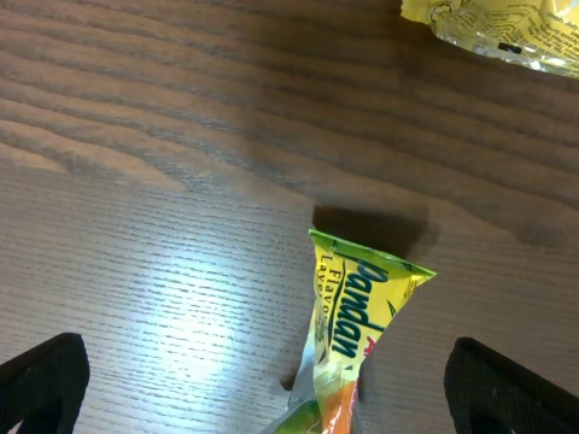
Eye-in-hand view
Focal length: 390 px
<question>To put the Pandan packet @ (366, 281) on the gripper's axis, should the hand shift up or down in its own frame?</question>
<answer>Down</answer>
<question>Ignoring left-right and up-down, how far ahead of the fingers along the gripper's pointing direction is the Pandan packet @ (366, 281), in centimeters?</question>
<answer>6.7 centimeters</answer>
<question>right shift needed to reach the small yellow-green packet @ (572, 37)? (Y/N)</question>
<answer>Y</answer>
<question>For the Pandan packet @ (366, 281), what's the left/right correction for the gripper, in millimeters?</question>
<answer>Right by 44 millimeters</answer>
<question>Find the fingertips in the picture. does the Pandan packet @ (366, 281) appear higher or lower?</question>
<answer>Higher</answer>
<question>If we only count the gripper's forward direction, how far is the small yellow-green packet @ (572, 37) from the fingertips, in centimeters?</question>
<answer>9.3 centimeters</answer>
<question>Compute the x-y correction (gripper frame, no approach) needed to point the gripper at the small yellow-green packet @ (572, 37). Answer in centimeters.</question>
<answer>Right by 11.9 centimeters, up by 6.9 centimeters</answer>
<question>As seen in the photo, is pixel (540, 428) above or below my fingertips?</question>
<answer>Below</answer>
